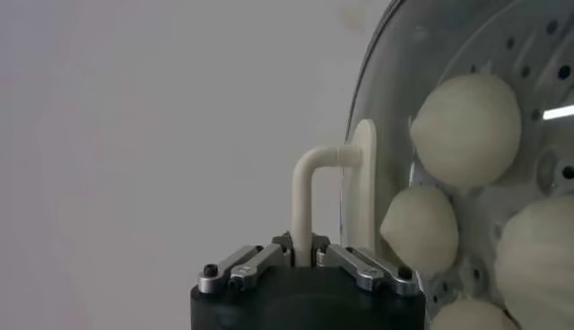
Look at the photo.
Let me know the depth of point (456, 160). roughly 18.9 centimetres
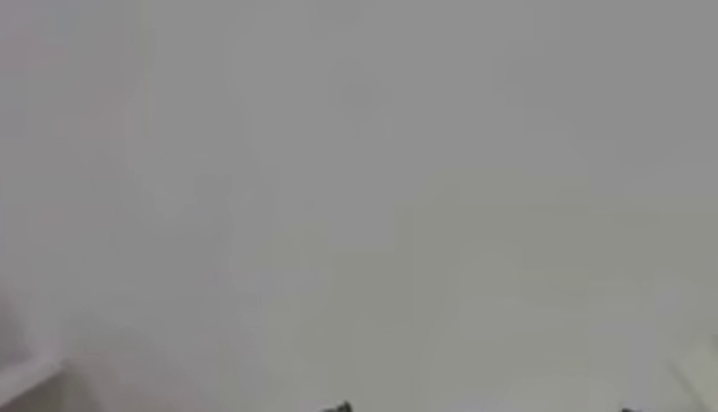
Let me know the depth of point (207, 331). roughly 70.2 centimetres
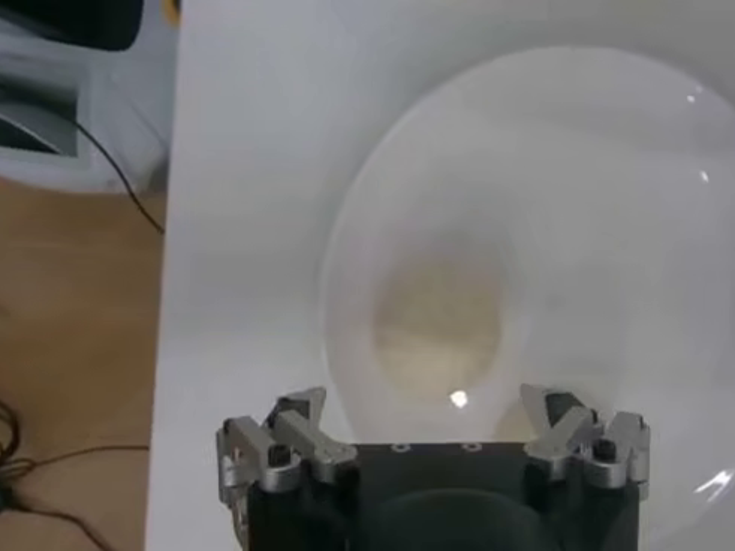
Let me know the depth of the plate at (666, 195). roughly 30.5 centimetres
